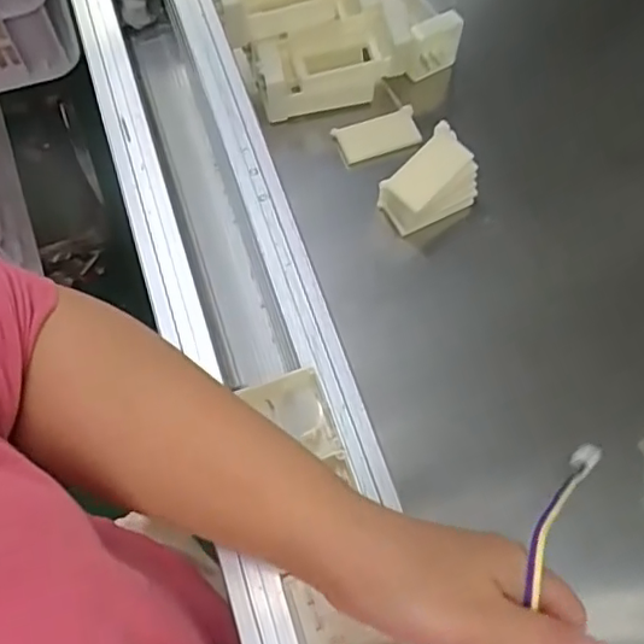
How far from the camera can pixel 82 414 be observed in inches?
10.47

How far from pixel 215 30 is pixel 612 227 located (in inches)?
65.94

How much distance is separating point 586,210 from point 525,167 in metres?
0.282

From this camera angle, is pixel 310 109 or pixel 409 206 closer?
pixel 409 206

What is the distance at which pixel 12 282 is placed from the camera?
0.956 feet

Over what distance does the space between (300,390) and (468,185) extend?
0.269 m

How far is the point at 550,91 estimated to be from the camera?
150.0 cm

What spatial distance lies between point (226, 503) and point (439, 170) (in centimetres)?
35.9

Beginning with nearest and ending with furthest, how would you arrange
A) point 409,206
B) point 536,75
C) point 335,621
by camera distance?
point 335,621 → point 409,206 → point 536,75

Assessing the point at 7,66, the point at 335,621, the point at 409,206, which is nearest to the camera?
the point at 335,621

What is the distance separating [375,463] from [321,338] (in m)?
0.081

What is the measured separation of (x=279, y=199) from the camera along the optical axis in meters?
0.450

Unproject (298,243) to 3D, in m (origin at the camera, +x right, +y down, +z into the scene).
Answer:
(-0.015, -0.050, 0.428)

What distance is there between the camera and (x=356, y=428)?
390 mm

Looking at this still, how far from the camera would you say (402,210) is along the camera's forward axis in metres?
0.542

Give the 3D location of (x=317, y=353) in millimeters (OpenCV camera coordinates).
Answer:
(-3, 19, 403)

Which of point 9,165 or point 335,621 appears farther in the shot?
point 9,165

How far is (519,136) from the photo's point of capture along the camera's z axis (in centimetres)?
158.9

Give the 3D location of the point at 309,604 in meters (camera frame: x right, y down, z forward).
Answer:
(-0.006, 0.141, 0.335)

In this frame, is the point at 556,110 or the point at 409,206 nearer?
the point at 409,206

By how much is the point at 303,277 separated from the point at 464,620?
226 millimetres

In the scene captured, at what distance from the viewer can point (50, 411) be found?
0.268 metres

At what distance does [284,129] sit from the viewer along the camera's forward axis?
63.4cm
